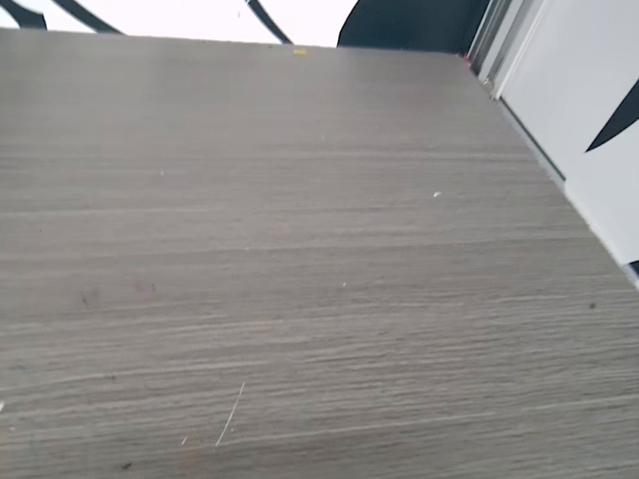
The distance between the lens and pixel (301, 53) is 400 mm.
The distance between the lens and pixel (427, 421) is 192 mm.
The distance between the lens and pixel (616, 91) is 381 mm.
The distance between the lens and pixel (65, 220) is 225 mm.
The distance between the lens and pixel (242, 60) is 375 mm.
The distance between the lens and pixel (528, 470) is 187 mm.
